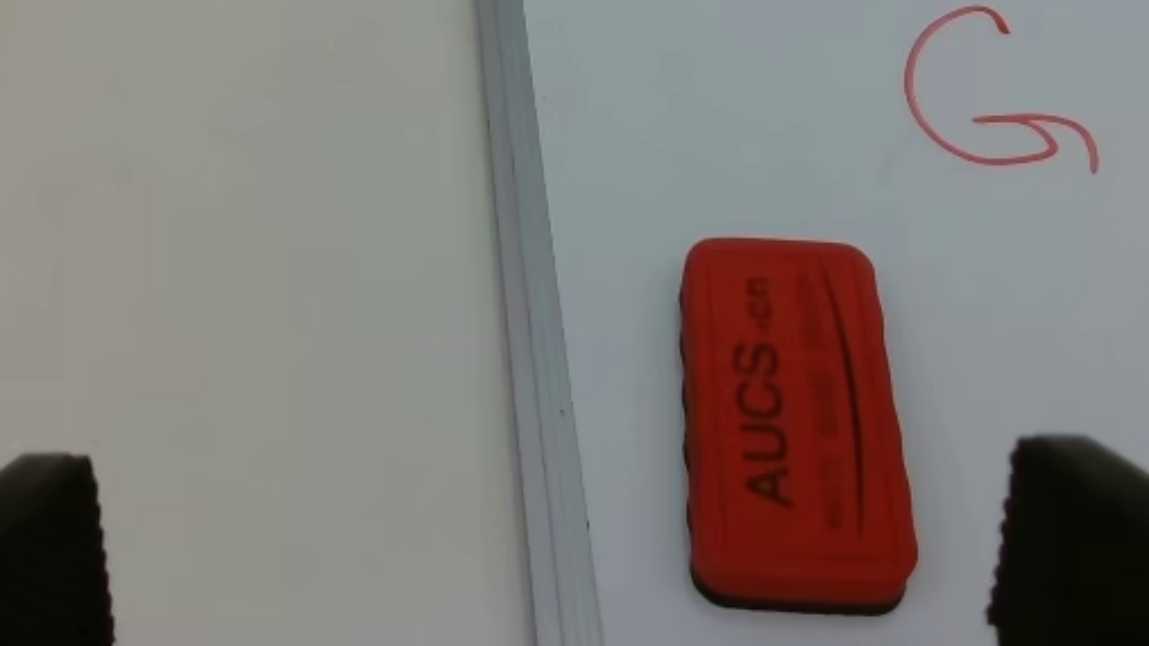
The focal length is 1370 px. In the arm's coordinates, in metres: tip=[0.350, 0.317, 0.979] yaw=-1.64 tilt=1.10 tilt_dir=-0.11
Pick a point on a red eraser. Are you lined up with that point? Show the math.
Red eraser: pixel (794, 420)
Going straight down, the gripper lands: below the picture
Error right in the picture ≈ 0.088 m
Error up in the picture ≈ 0.127 m
Picture right, in the arm's axes = (cos(yaw), sin(yaw)) = (cos(-1.64), sin(-1.64)) = (-0.069, -0.998)
Picture up, in the arm's axes = (-sin(yaw), cos(yaw)) = (0.998, -0.069)
Move = error right · picture right + error up · picture up = 0.088 · (-0.069, -0.998) + 0.127 · (0.998, -0.069) = (0.121, -0.097) m
New position = tip + move = (0.350, 0.317) + (0.121, -0.097) = (0.471, 0.220) m
Distance to move = √(0.121² + (-0.097)²) = 0.155 m
Lined up (within 0.02 m)? 0.155 ≥ 0.02, so no
